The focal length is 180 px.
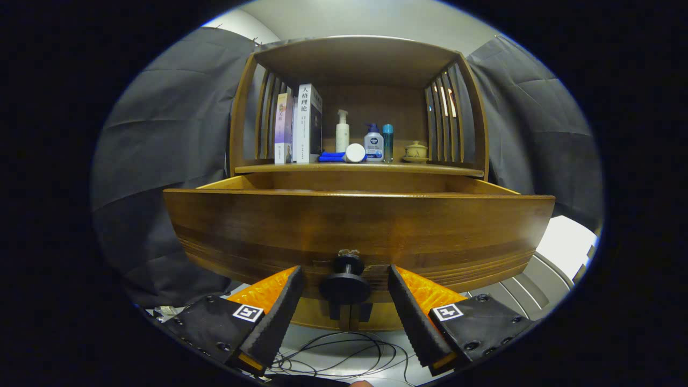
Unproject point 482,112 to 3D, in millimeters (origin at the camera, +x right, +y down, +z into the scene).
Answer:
(274, -209, 235)

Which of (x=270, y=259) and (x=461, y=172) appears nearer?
(x=270, y=259)

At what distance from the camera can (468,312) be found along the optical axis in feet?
0.173

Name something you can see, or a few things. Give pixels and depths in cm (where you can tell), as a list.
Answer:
- white pump bottle (342,131): 52.8 cm
- round dark knob (345,282)
- white round jar (354,152): 31.7 cm
- small lidded cup (416,151): 51.8 cm
- blue pouch (332,159)

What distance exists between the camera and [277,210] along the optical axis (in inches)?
5.58

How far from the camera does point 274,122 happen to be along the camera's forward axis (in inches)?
17.56

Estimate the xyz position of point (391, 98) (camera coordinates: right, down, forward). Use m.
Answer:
(0.168, -0.465, 0.576)

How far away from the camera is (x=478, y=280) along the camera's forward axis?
0.488 ft

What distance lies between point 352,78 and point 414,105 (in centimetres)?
27.1

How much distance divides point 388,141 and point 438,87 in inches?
11.69

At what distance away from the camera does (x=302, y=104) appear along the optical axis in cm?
40.8

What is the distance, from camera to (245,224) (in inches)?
5.86

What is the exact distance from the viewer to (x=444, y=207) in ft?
0.428

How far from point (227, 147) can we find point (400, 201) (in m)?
0.974

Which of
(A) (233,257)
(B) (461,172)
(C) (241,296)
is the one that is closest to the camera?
(C) (241,296)

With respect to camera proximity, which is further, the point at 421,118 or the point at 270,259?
the point at 421,118

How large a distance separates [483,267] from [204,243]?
1.129 feet

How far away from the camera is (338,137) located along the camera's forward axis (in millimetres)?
538
